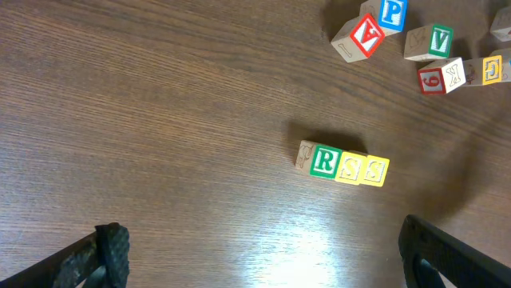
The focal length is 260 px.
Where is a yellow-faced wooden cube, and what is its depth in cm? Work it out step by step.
Location: (350, 170)
Edges: (347, 183), (356, 153)
Apparent span = √((356 - 347)² + (183 - 153)²) = 31 px
True span ≈ 3.1 cm
Distance = focal length · true span / apparent span = 260 · 3.1 / 31 = 26.0 cm
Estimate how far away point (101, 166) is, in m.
0.22
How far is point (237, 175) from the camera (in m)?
0.26
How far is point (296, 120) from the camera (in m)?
0.27
